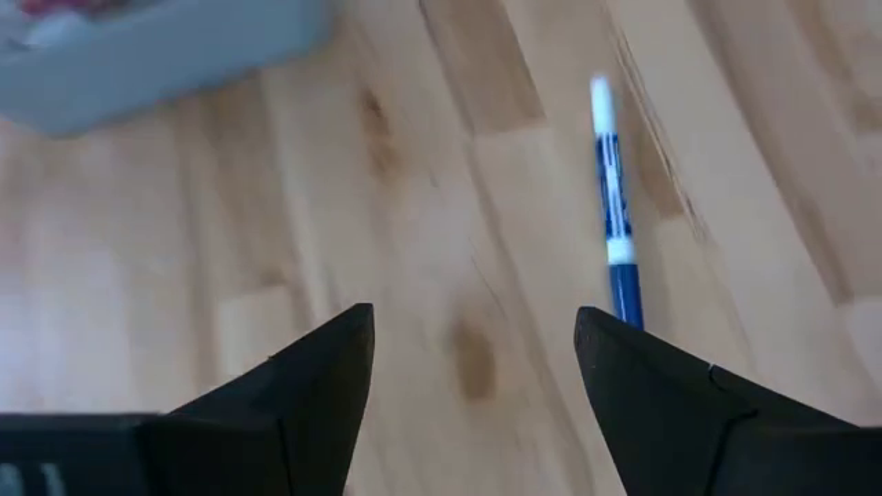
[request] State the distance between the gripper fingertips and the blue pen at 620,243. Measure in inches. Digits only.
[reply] 4.5
